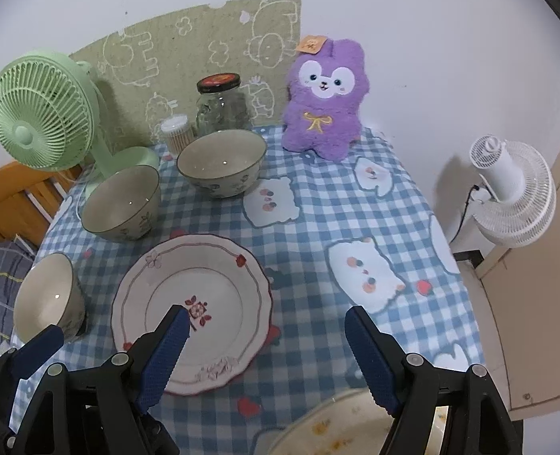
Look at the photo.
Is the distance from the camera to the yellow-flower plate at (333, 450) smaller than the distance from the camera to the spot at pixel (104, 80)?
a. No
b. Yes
b
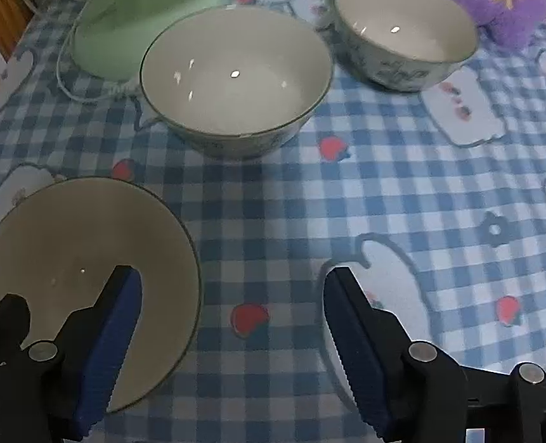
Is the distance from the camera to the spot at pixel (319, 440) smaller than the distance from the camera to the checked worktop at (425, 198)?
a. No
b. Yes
b
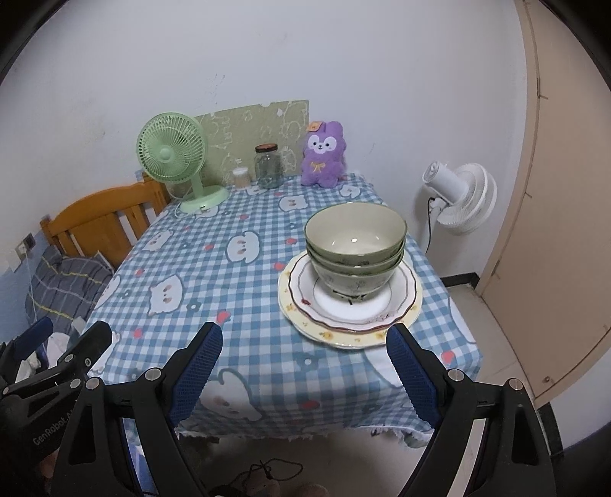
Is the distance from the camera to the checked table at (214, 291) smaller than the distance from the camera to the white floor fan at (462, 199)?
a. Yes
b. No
a
